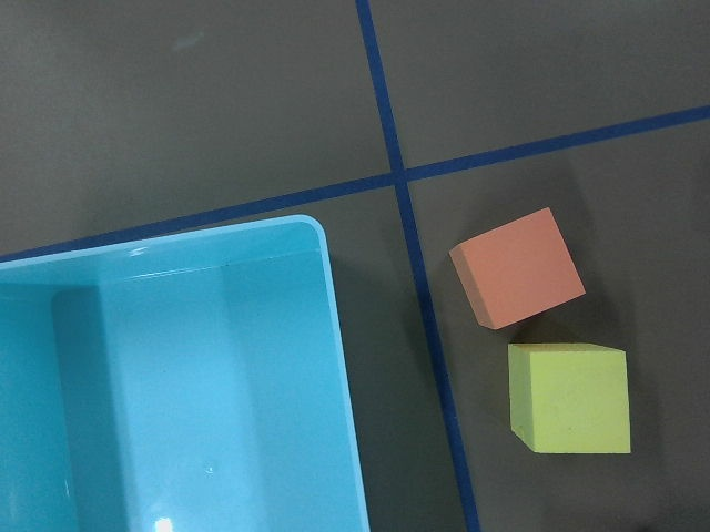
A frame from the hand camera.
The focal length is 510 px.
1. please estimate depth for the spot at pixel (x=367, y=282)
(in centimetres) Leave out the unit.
39.9
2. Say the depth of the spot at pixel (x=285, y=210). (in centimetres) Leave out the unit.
40.6
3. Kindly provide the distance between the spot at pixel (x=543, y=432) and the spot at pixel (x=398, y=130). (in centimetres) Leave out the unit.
24.2
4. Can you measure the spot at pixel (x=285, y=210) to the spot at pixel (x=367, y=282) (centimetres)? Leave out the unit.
8.6
